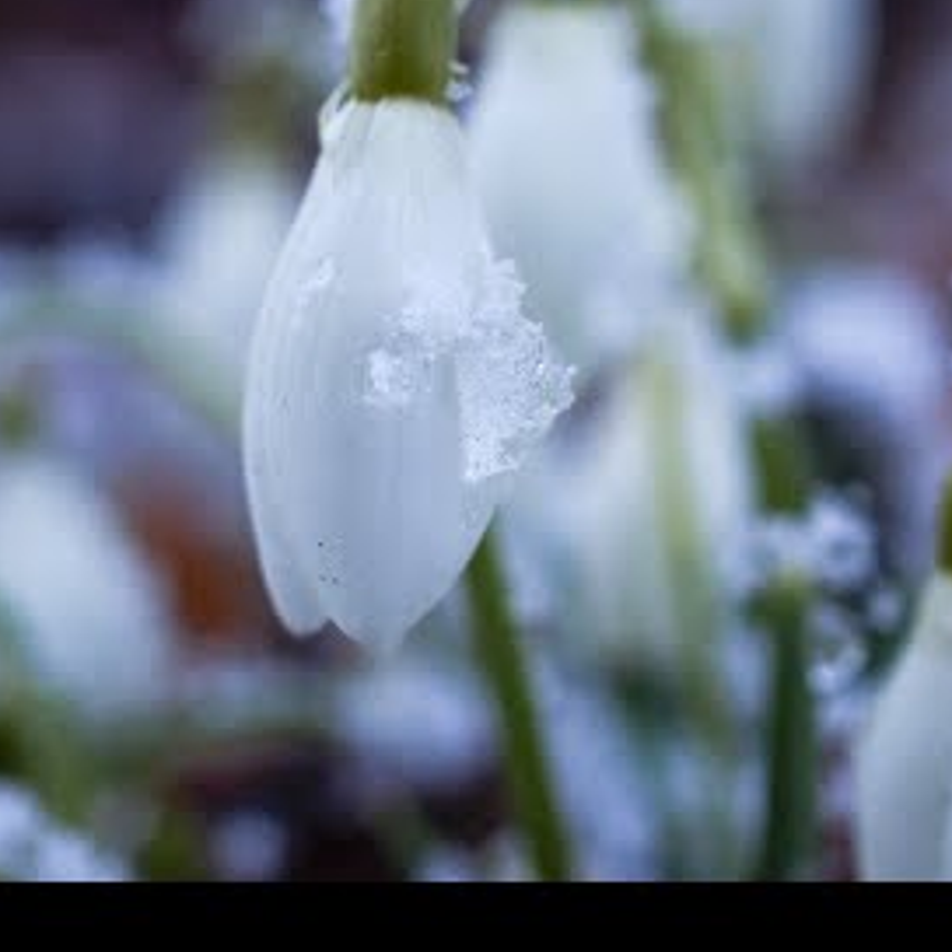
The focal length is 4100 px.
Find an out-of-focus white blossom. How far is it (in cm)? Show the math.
Position in the image: (579, 173)
Endpoints: (544, 1), (614, 355)
Span in pixels = √((614 − 544)² + (355 − 1)²) = 361 px
True span ≈ 1.7 cm
Distance = focal length × true span / span in pixels = 4100 × 1.7 / 361 = 19.3 cm
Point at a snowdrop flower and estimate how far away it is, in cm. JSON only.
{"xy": [386, 337], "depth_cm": 14.8}
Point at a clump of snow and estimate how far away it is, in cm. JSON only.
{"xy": [481, 369], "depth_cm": 14.7}
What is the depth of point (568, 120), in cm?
19.2
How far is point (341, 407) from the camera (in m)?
0.148
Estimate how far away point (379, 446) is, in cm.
14.8
